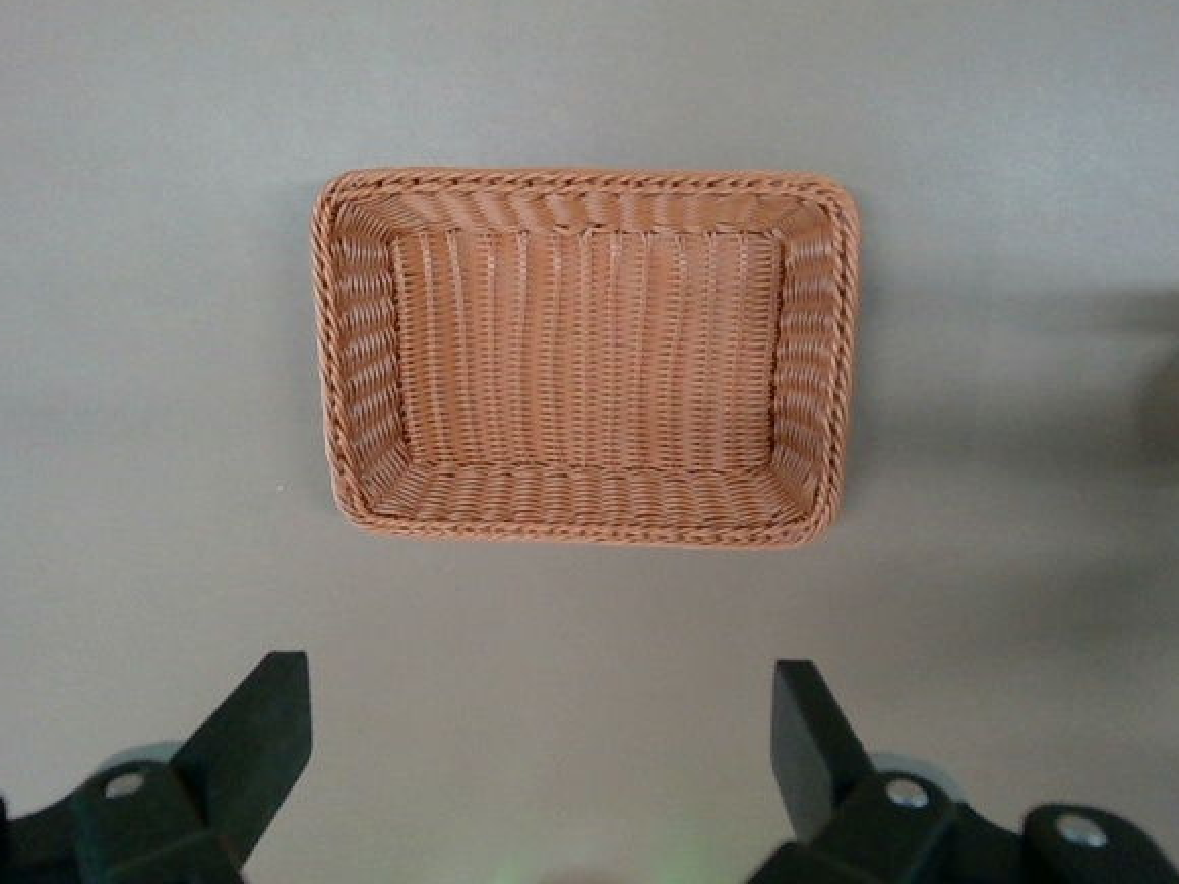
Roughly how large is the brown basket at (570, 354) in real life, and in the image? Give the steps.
Actual span ≈ 34.5 cm
Edge pixels: (320, 354), (850, 361)
Span in pixels = √((850 − 320)² + (361 − 354)²) = 530 px
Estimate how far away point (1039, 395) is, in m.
0.567
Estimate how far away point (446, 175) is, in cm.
48.7
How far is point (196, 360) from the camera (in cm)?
59.0
